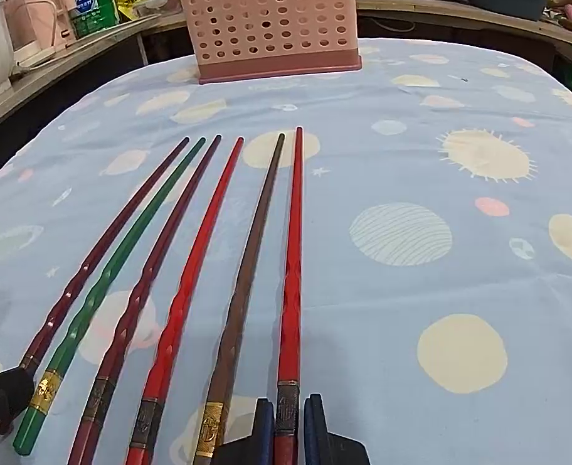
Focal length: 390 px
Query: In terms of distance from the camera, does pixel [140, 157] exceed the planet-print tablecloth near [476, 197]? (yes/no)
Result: Yes
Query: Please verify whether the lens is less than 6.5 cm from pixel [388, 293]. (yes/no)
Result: No
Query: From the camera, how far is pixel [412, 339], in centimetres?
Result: About 13.8 cm from the camera.
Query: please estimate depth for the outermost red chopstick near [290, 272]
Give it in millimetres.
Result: About 172 mm from the camera.
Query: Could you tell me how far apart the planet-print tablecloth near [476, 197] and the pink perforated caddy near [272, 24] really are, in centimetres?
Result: They're about 29.6 cm apart.
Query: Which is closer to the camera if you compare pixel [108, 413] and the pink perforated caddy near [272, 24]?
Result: Pixel [108, 413], I think.
